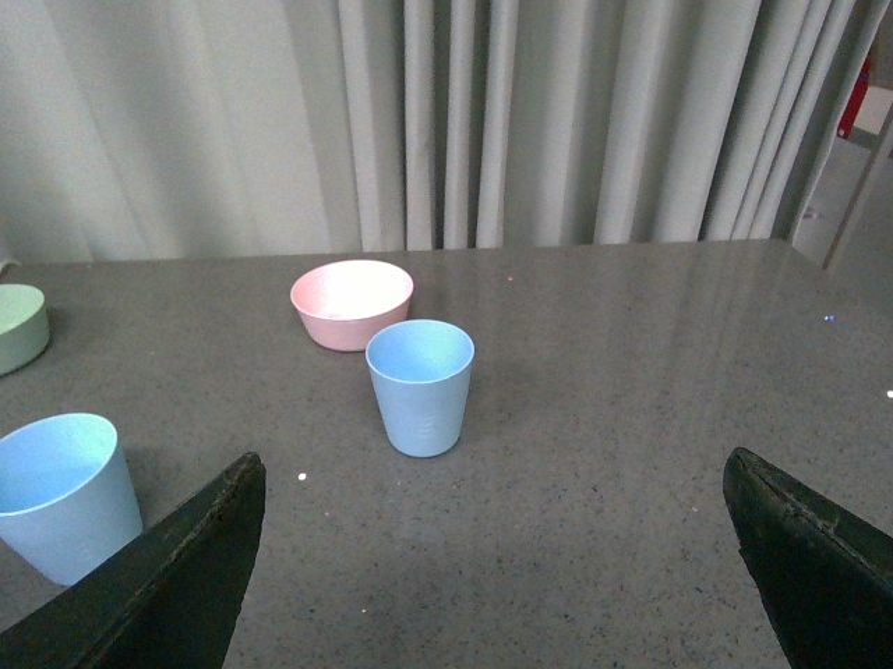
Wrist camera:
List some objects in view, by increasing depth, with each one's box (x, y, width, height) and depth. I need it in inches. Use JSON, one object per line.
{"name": "light blue cup", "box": [0, 414, 142, 171], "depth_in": 11.8}
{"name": "light blue cup", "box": [366, 319, 108, 138], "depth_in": 17.2}
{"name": "light green bowl", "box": [0, 284, 49, 91], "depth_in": 20.4}
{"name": "pink bowl", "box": [290, 259, 123, 92], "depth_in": 23.8}

